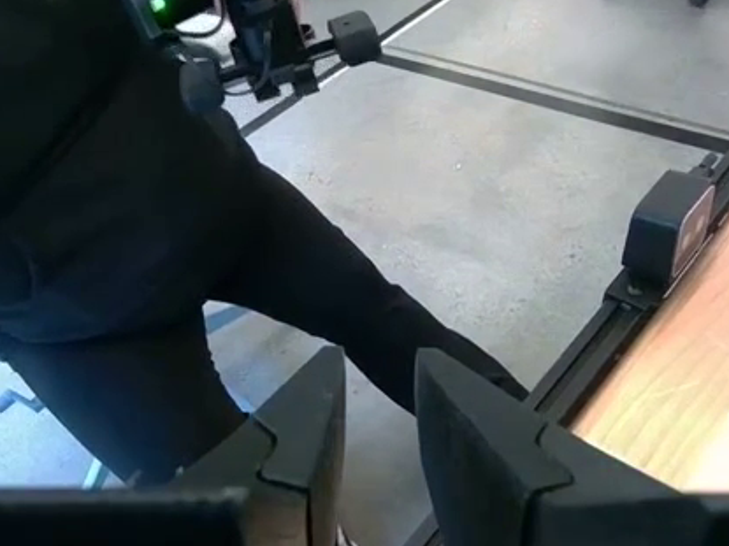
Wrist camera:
Question: Need to know the nearer one: the surface at (81, 473) or the surface at (626, 34).
A) the surface at (626, 34)
B) the surface at (81, 473)
Answer: B) the surface at (81, 473)

Question: distance camera the surface at (543, 11)
A) 1.63 m
B) 3.72 m
C) 2.46 m
Answer: C) 2.46 m

Question: How do the surface at (585, 204) and the surface at (113, 294) compare, which is closer to the camera?
A) the surface at (585, 204)
B) the surface at (113, 294)
Answer: B) the surface at (113, 294)

Question: In this picture, how far from the camera is the surface at (687, 41)?
A) 2.11 m
B) 1.00 m
Answer: A) 2.11 m

Question: Now find how far the surface at (81, 473) is from the surface at (543, 11).
A) 2.42 m
B) 10.58 m
C) 22.12 m
D) 5.06 m
Answer: A) 2.42 m

Question: The surface at (678, 74) is how far from the surface at (687, 41)?
A) 0.23 m
B) 0.08 m
C) 0.40 m
D) 0.14 m
Answer: A) 0.23 m

Question: What's the distance to the surface at (678, 74) from the camera position?
A) 8.79 m
B) 1.98 m
C) 18.52 m
D) 4.17 m
Answer: B) 1.98 m

